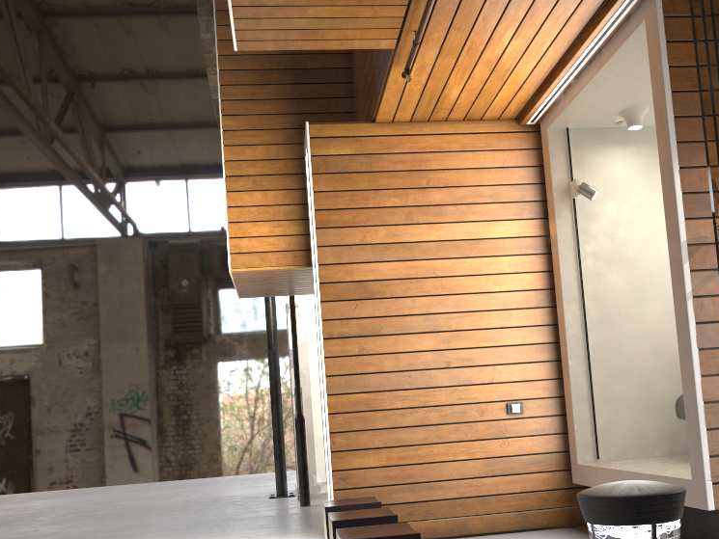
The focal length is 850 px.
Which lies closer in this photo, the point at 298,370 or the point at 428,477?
the point at 428,477

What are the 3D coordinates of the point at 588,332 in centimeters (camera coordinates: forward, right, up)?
(609, 165, -45)

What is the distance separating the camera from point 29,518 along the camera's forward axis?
1037cm

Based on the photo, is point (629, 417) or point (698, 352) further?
point (629, 417)

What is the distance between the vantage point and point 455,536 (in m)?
6.04

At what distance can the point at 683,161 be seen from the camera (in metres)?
4.36

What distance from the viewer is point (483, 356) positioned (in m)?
6.17

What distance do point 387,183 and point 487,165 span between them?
774 mm

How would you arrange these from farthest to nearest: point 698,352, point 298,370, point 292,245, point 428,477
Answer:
point 298,370 → point 292,245 → point 428,477 → point 698,352

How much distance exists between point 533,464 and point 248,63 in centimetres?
420

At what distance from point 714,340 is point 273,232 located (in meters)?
4.12

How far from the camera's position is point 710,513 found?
4.41 m

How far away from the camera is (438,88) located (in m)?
5.83

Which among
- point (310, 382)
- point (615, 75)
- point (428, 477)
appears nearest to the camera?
point (615, 75)

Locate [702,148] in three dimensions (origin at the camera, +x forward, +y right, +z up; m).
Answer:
(4.39, 1.76, 0.63)

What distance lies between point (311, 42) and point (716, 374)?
2882 mm

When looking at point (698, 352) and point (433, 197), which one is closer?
point (698, 352)

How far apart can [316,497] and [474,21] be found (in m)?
6.48

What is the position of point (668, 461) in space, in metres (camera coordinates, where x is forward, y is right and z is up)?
(5.52, 2.06, -1.28)

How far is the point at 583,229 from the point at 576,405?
1.29 metres

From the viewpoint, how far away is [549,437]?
611 cm

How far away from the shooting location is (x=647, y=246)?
624cm

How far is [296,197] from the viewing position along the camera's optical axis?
24.5ft
